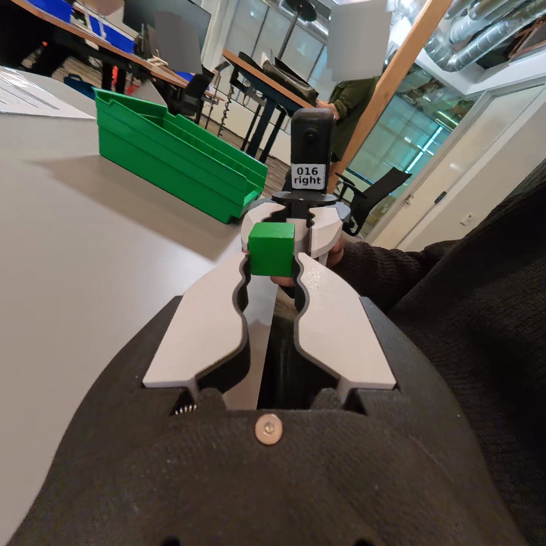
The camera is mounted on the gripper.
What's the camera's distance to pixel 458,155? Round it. Maybe 295 centimeters.
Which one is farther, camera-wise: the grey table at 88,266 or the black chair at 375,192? The black chair.
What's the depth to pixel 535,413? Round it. 16 centimeters, roughly.
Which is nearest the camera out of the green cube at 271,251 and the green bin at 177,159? The green cube is closer to the camera.
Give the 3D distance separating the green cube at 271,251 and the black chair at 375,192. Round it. My estimate is 213 centimeters.
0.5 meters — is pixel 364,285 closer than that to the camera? yep
